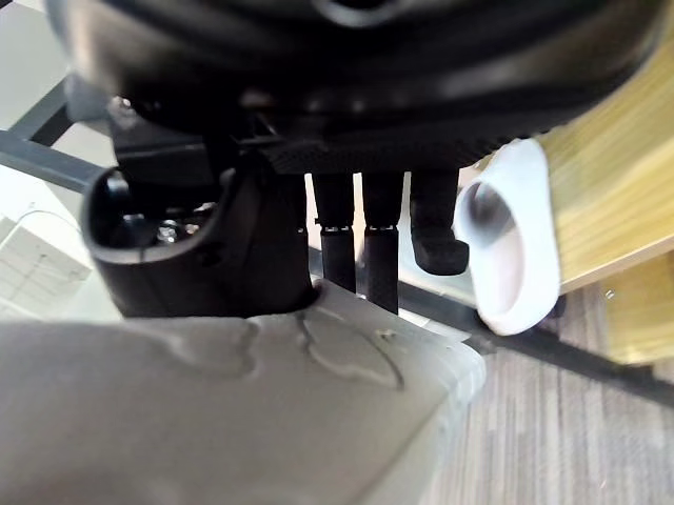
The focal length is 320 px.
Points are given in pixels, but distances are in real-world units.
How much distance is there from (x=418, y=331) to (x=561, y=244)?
0.871 ft

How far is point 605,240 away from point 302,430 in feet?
0.98

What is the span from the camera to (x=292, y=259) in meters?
0.07

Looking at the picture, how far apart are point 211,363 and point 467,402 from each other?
81 mm

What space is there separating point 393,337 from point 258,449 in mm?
48

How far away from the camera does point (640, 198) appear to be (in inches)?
9.44

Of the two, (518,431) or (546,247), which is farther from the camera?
(518,431)

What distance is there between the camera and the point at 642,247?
224 millimetres

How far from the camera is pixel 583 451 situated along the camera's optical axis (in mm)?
618

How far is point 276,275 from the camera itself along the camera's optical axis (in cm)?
7.2

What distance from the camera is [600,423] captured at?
61.0cm

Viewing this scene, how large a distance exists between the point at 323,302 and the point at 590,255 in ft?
0.90

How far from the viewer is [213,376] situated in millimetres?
56

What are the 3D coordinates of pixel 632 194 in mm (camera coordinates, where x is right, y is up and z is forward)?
(229, 49, 248)

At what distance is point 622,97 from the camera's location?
28.9 centimetres

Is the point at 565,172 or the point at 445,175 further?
the point at 565,172

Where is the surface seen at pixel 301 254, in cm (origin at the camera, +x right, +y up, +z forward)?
(-1.0, 0.0, 7.7)

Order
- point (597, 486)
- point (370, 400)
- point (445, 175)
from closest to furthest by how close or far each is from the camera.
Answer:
point (370, 400)
point (445, 175)
point (597, 486)

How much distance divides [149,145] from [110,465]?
47 millimetres

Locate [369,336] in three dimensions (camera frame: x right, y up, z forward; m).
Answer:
(0.007, -0.021, 0.084)

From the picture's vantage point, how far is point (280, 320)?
75 millimetres

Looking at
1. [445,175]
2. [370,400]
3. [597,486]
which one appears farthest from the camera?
[597,486]

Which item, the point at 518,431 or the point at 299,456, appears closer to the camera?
the point at 299,456
